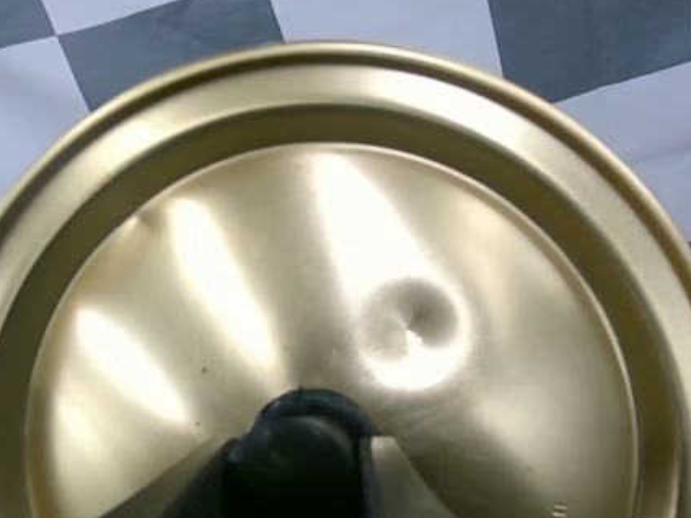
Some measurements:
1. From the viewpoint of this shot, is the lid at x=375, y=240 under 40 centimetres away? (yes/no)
Yes
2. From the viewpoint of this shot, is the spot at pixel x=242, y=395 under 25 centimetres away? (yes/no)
Yes
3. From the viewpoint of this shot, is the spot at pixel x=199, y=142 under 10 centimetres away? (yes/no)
No
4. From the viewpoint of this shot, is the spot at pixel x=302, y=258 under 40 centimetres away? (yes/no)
Yes
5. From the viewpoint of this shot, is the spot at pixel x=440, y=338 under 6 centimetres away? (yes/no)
No
